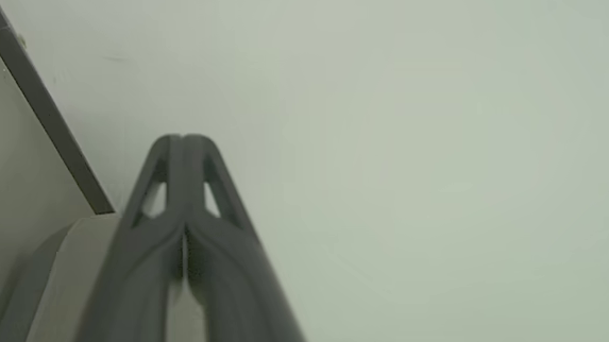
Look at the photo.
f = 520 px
Determine whether the spot at [251, 63] is positioned at a distance of less than 100cm from the camera. yep
Determine whether the spot at [492, 292] is positioned at a distance of less than 70cm from the camera. nope
Determine whether the spot at [392, 298] is positioned at a distance of less than 90cm from the camera. nope
